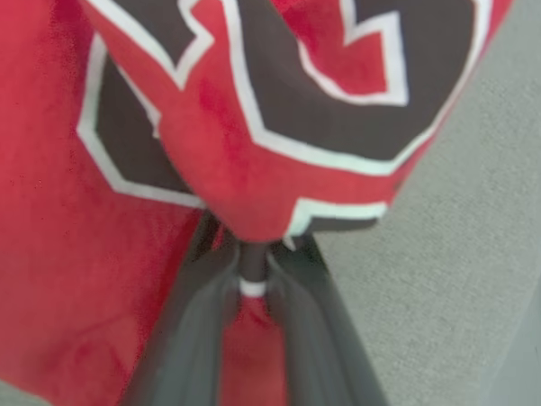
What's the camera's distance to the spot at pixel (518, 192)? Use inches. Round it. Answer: 11 inches
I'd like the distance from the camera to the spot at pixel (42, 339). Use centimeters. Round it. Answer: 15 centimeters
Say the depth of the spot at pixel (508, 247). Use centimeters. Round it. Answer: 26 centimeters
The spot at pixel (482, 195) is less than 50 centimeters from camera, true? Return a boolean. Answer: True
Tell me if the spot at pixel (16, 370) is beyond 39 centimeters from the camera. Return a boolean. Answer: False
